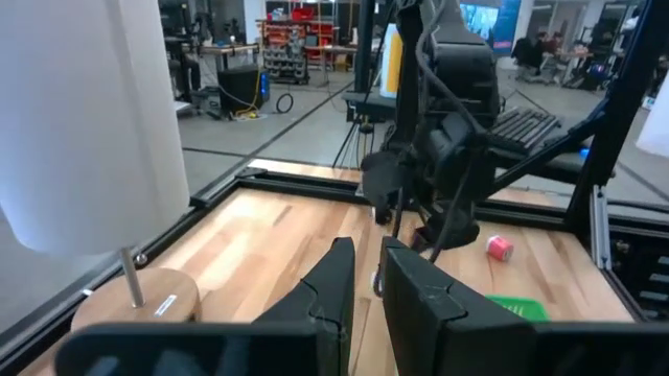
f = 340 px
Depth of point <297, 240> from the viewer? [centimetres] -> 62 cm
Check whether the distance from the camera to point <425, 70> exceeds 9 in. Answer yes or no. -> Yes
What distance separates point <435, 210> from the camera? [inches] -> 16 in
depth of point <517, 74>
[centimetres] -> 486 cm
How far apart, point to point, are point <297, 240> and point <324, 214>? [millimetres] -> 105 mm
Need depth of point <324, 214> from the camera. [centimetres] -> 70 cm
